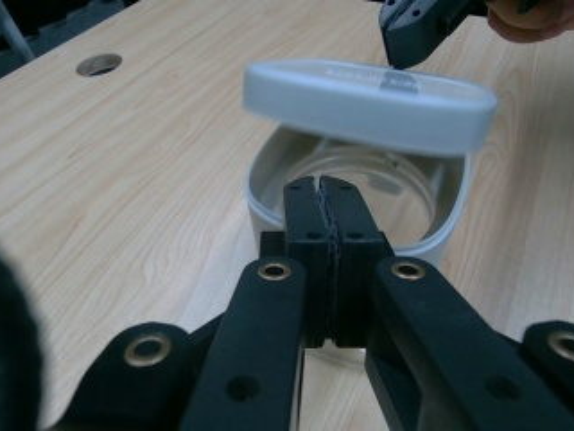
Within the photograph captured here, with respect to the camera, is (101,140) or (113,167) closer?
(113,167)

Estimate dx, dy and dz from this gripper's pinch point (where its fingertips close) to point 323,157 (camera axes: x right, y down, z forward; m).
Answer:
(0.009, -0.032, 0.091)

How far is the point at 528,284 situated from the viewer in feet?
0.726

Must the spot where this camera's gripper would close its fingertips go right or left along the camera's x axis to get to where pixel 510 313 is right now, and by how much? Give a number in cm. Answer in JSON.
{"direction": "right", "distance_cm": 11.2}

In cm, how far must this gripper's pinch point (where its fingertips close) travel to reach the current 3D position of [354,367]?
11.6

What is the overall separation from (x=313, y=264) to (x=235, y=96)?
0.310m

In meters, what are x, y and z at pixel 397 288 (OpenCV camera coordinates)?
(0.020, 0.013, 0.071)

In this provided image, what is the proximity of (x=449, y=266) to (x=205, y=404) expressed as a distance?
8.37 inches

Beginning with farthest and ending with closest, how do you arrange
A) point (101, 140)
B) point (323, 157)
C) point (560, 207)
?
point (101, 140) → point (560, 207) → point (323, 157)

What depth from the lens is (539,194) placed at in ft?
0.873

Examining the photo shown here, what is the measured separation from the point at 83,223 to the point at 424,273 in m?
0.261

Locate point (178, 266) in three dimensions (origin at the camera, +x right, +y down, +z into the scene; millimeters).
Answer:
(-68, 32, 244)

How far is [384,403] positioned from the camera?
76 millimetres

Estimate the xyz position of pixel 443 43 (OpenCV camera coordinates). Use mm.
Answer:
(167, -183, 412)

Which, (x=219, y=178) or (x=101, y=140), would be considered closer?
(x=219, y=178)

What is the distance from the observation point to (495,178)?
0.914 ft

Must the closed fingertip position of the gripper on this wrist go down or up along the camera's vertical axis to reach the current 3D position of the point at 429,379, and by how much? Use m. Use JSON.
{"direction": "down", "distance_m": 0.022}

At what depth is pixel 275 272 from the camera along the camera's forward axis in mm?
78

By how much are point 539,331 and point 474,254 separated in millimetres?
192

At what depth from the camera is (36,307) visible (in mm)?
232

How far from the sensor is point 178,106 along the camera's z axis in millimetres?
359

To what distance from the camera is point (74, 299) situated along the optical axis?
0.767ft

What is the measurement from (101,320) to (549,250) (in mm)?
271

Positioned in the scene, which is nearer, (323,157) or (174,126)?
(323,157)

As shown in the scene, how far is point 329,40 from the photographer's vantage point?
1.392 ft

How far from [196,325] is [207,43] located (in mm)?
340

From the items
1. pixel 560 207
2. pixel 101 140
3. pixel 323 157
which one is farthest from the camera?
pixel 101 140
